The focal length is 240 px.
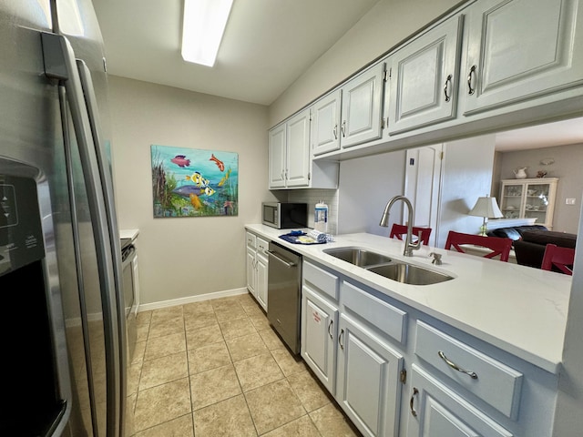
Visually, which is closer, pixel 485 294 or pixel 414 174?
pixel 485 294

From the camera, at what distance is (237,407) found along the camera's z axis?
156 centimetres

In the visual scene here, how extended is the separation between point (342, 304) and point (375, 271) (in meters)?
0.33

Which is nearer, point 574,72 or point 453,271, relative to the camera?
point 574,72

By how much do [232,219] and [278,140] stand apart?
1.16 m

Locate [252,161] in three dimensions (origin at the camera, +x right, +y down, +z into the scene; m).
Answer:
(-0.51, -0.75, 3.22)

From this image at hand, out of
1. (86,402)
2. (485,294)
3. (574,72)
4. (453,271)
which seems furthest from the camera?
(453,271)

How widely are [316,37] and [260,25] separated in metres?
0.43

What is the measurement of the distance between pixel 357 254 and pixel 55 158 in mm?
1816

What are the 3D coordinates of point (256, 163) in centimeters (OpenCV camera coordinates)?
(-47, -73, 325)

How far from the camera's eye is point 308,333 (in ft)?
5.88

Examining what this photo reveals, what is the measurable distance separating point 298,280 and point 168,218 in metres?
1.83

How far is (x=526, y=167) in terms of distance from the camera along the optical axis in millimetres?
6332

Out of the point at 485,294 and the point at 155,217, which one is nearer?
the point at 485,294

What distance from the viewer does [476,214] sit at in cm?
338

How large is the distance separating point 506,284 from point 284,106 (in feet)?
8.38

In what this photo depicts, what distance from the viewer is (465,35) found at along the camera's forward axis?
1117mm

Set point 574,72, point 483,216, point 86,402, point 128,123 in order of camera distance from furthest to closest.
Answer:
point 483,216 > point 128,123 > point 574,72 > point 86,402

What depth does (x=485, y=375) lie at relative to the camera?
767mm

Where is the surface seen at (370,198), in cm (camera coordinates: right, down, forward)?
(84, -22, 259)

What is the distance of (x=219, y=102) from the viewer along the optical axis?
9.73 feet

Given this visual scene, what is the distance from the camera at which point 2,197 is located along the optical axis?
30cm

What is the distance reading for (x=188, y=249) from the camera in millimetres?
2973
